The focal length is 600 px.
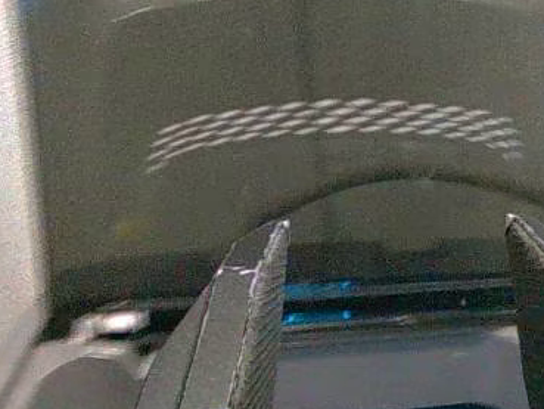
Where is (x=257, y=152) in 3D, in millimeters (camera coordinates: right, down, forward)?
(-10, -36, 419)

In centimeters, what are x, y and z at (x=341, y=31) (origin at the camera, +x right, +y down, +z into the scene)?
(4.7, -11.7, 39.8)

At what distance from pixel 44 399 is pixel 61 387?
13 mm

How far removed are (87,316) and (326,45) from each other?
0.807 feet

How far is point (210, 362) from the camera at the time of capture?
0.250 feet

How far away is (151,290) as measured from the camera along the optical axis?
43.5 cm

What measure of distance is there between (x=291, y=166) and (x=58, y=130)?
0.154m

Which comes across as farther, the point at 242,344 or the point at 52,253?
the point at 52,253

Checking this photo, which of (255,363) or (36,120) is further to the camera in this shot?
(36,120)

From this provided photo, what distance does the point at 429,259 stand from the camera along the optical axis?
450 mm

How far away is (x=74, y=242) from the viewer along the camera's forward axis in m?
0.414

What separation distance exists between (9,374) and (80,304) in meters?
0.058

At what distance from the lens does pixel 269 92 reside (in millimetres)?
407

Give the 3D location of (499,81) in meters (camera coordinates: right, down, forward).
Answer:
(0.161, -0.087, 0.412)

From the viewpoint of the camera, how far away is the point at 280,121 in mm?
414

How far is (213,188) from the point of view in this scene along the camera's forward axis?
423 millimetres

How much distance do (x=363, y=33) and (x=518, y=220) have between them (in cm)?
32.0

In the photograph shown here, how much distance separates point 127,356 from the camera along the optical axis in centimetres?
41.8

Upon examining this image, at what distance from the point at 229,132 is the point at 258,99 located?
3.0 centimetres

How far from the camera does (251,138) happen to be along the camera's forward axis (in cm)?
41.5

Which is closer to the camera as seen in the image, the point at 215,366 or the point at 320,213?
the point at 215,366
